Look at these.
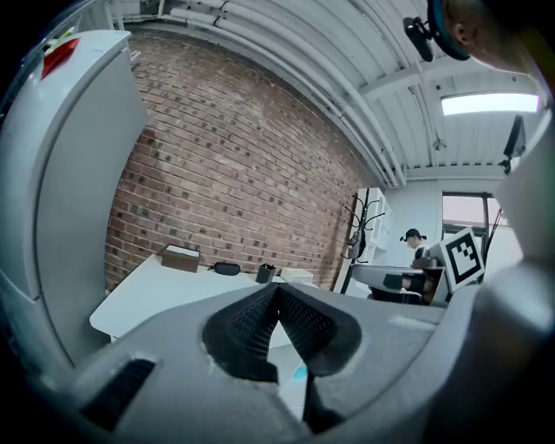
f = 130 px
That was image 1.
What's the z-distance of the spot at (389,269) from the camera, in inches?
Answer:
5.3 in.
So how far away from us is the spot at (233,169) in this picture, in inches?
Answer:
32.1 in.
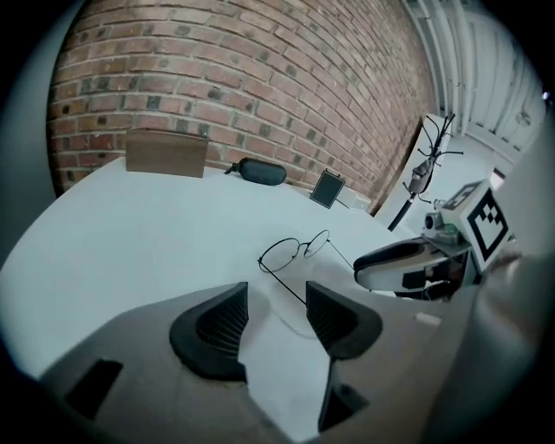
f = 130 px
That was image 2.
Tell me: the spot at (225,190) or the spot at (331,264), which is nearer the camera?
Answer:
The spot at (331,264).
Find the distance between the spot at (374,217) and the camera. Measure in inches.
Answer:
47.2 in.
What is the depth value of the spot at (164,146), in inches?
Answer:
8.3 in.
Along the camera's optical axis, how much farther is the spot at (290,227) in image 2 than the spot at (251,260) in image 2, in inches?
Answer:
4.0 in.
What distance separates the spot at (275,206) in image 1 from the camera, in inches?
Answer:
39.4 in.
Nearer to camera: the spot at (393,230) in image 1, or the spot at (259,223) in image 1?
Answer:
The spot at (259,223) in image 1.
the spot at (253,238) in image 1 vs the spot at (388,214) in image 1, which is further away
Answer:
The spot at (388,214) in image 1.
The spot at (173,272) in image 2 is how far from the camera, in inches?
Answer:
4.3 in.
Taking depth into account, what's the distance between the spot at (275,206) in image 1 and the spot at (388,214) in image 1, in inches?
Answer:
76.5 in.
